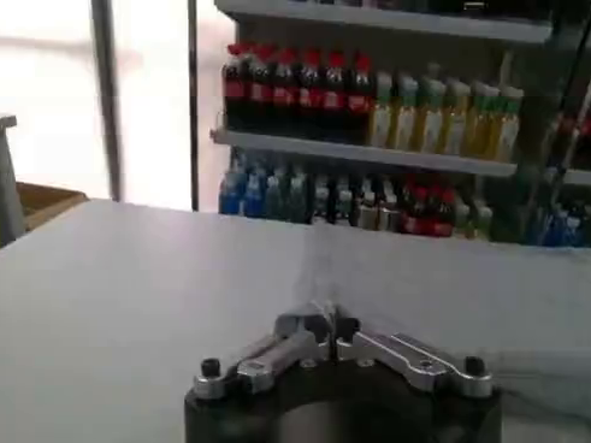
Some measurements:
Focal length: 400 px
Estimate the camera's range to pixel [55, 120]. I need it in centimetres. Estimated at 191.9 centimeters.
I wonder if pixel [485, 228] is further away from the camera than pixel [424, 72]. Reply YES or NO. NO
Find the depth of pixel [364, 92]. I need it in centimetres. I'd say 111.7 centimeters.
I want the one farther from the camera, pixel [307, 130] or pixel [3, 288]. Pixel [307, 130] is farther.
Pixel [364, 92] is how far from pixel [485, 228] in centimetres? Roughly 55.4 centimeters in a straight line.
